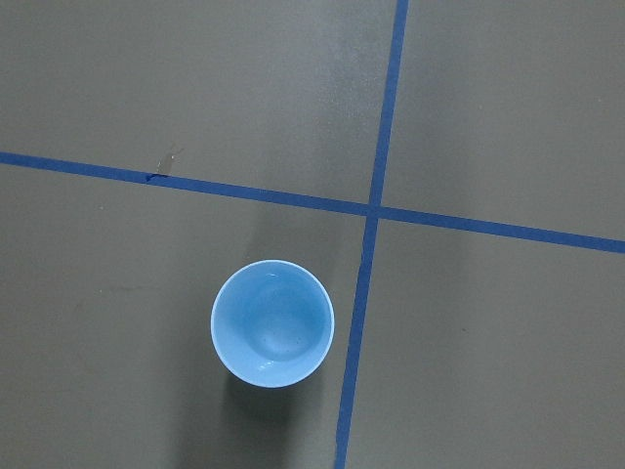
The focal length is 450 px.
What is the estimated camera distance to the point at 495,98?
38.8 cm

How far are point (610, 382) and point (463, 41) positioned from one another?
30.6 centimetres

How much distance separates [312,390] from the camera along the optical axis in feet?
1.162

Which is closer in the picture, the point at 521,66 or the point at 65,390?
the point at 65,390

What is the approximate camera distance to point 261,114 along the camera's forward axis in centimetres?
39.0

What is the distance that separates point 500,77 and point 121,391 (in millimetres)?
409

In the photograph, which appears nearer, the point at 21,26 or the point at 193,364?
the point at 193,364

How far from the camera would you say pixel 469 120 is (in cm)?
38.5

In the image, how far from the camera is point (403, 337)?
35.8 centimetres

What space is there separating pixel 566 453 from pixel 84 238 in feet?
1.374

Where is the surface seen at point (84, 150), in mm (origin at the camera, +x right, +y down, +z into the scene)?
(-197, -71, 388)

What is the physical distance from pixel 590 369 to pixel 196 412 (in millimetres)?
310

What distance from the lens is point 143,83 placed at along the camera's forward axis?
0.397 m

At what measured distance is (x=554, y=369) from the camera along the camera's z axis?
35.2cm

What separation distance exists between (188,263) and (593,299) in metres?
0.328

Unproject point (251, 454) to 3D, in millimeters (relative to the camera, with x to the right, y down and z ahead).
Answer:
(-47, 171, 347)

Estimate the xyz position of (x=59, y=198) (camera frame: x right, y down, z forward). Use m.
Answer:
(-0.215, -0.029, 0.382)

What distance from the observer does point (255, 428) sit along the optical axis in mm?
350

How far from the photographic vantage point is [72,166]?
38.6 centimetres

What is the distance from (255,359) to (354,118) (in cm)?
21.4

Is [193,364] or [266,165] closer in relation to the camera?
[193,364]
